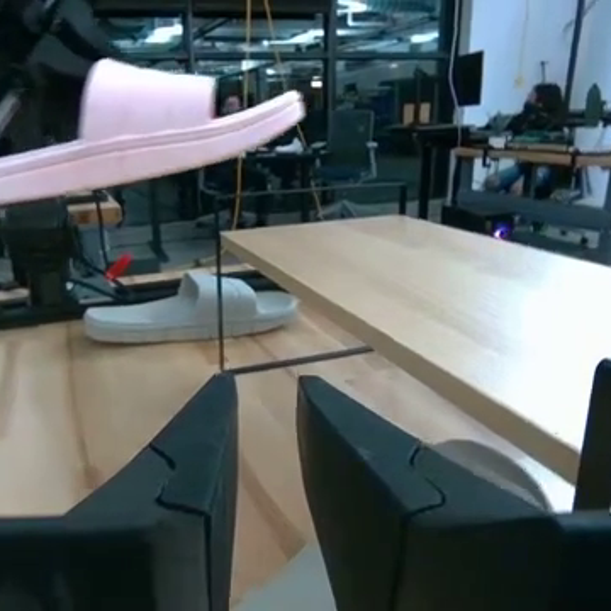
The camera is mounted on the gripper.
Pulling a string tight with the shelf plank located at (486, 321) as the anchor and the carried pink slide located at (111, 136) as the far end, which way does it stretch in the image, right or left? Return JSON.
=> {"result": "left"}
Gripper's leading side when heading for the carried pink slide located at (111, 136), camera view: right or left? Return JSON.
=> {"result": "left"}
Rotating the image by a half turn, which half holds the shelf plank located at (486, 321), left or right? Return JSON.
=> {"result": "left"}
